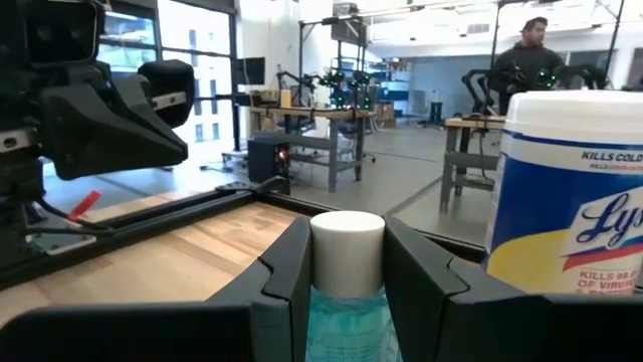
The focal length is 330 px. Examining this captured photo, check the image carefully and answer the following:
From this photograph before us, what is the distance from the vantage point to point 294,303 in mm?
64

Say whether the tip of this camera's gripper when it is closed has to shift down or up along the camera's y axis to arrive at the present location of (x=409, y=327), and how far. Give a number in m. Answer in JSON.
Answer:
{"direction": "down", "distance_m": 0.018}

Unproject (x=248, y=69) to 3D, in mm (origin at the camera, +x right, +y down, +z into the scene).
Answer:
(-866, -1317, 3965)

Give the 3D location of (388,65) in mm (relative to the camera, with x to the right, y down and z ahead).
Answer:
(1096, -1799, 5222)

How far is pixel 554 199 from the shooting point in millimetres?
237

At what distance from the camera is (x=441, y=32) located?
496.7cm

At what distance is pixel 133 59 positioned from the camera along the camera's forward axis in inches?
163.41

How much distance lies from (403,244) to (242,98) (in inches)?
167.09

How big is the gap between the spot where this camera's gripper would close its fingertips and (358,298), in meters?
0.022

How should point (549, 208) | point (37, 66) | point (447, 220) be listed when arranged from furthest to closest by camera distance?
point (447, 220) > point (549, 208) > point (37, 66)

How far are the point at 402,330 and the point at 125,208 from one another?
571 millimetres

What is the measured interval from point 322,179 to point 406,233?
11.981 feet

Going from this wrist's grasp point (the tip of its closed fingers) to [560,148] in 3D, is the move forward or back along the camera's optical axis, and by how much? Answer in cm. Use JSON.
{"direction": "forward", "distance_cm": 11.7}

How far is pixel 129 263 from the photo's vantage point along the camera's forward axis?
39.5cm

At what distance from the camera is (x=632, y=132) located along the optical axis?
210mm

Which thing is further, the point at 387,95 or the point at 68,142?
the point at 387,95

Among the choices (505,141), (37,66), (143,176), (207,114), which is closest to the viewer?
(37,66)

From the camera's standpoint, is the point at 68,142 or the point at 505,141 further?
the point at 505,141

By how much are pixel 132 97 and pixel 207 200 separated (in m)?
0.394

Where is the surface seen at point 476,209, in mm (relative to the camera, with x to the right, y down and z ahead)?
(1467, 293, 3042)

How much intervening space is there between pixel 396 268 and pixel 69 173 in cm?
21.9

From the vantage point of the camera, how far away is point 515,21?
4.462 m

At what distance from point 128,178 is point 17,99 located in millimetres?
3670

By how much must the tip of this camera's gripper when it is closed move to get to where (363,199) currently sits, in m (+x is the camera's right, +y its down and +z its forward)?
(0.408, 0.187, 3.055)

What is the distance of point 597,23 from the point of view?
4248 millimetres

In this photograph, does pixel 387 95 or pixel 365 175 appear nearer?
pixel 365 175

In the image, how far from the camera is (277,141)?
3.457m
